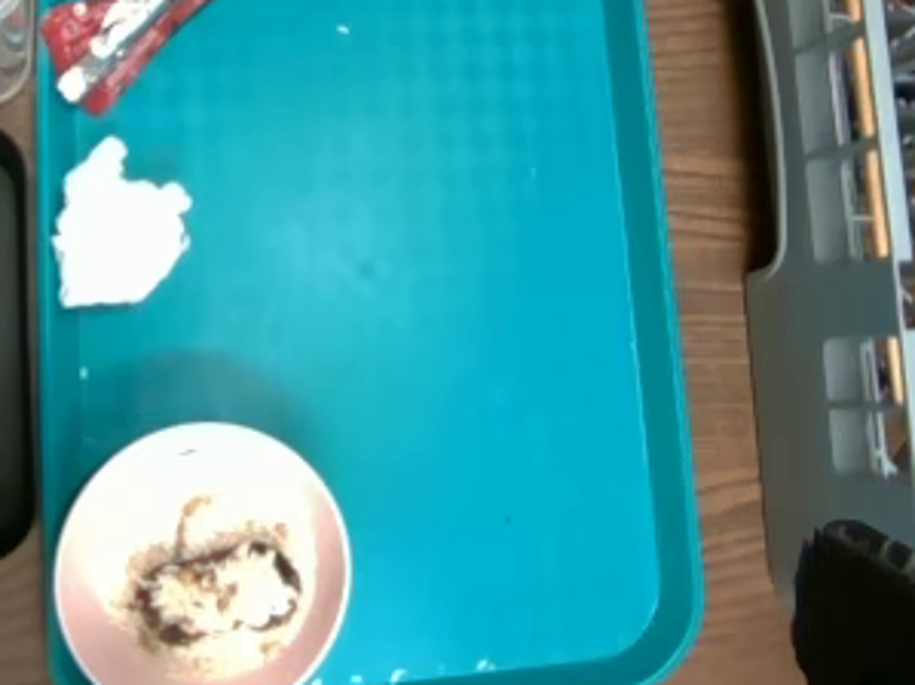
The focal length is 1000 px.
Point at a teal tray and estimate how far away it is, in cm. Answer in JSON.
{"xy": [408, 313], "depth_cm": 48.4}
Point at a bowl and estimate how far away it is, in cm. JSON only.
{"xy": [197, 463], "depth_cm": 43.2}
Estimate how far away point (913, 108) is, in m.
0.512
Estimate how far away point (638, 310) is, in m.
0.502
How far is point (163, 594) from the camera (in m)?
0.419
